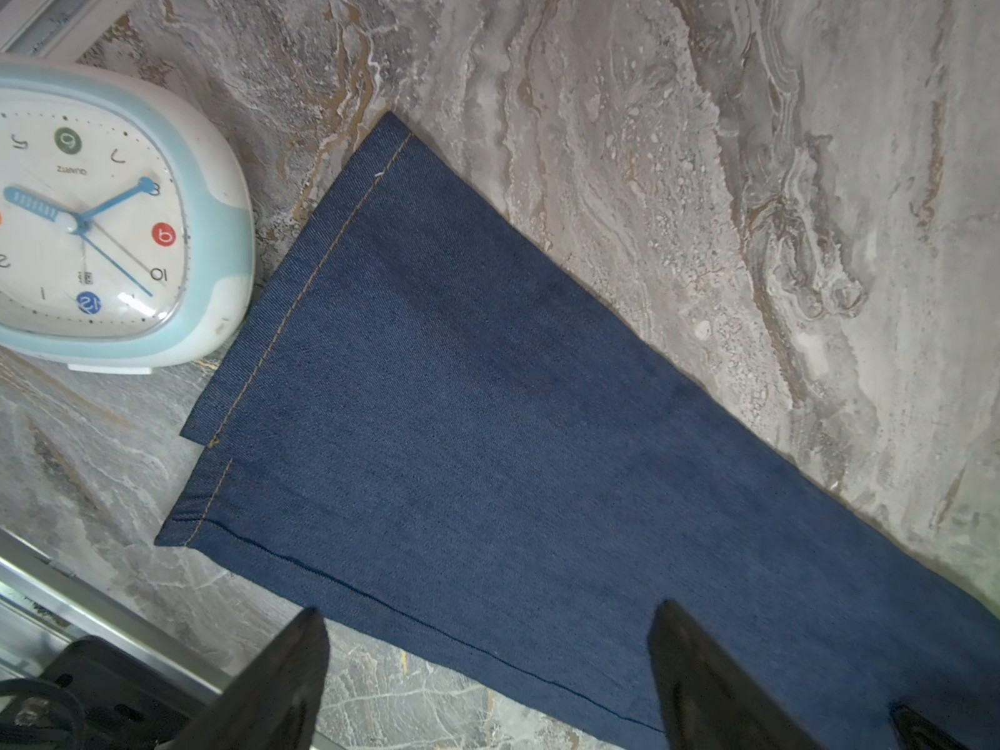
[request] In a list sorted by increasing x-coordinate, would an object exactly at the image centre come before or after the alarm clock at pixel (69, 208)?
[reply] after
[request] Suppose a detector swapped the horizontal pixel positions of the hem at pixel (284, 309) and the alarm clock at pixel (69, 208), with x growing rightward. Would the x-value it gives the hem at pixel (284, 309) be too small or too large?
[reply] too small
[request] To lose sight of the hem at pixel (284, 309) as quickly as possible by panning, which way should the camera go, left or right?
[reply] right
